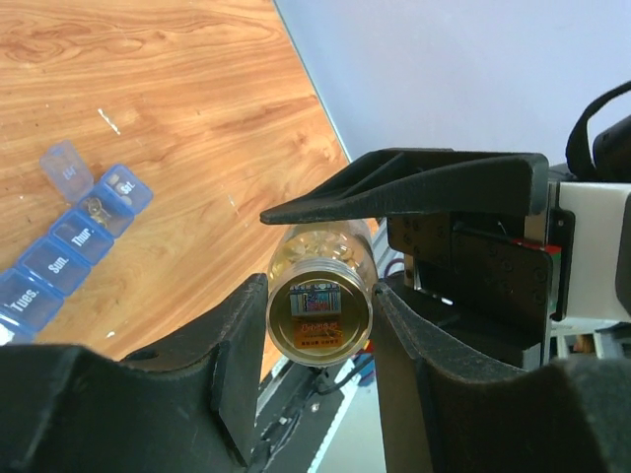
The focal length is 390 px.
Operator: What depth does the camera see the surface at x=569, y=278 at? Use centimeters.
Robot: 15.8cm, roughly.
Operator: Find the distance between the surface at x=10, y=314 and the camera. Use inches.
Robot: That's 9.2in.
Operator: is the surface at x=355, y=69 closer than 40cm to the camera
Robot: no
